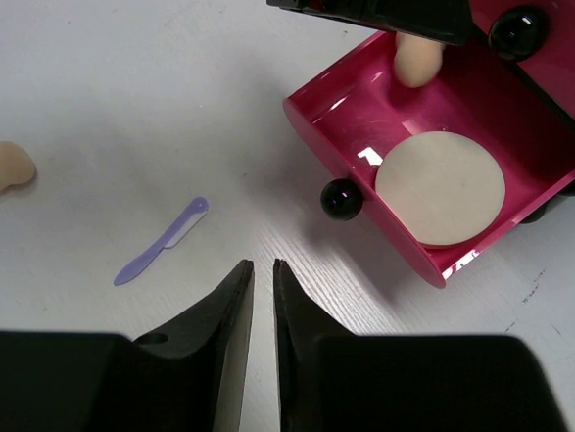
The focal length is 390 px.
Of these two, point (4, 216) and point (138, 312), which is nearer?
point (138, 312)

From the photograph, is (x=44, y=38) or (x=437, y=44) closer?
(x=437, y=44)

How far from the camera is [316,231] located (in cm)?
34.2

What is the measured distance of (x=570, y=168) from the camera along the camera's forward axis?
25.7cm

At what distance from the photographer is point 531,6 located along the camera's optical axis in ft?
0.733

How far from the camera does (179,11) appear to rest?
43.3 centimetres

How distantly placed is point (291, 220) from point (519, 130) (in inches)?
7.49

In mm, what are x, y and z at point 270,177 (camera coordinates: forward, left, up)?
(360, 16, 35)

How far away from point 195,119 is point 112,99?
0.091 meters

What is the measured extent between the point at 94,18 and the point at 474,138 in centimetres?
41.7

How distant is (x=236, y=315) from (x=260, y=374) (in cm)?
22.5

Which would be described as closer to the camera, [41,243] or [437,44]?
[437,44]

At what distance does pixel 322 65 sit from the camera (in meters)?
0.407

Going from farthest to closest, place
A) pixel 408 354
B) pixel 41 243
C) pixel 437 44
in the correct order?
pixel 41 243 → pixel 437 44 → pixel 408 354

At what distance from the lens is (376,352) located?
33mm

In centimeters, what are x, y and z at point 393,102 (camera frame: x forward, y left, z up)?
(30.9, -8.4, 9.0)

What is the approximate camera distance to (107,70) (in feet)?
1.323

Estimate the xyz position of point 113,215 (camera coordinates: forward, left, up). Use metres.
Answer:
(0.345, 0.159, 0.001)

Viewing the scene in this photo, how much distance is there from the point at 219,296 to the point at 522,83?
25.6cm

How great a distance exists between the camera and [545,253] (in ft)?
1.108

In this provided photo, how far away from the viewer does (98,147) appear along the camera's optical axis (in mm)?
370

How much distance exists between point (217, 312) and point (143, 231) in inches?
10.63

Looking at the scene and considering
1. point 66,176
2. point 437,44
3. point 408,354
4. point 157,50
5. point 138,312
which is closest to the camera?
point 408,354
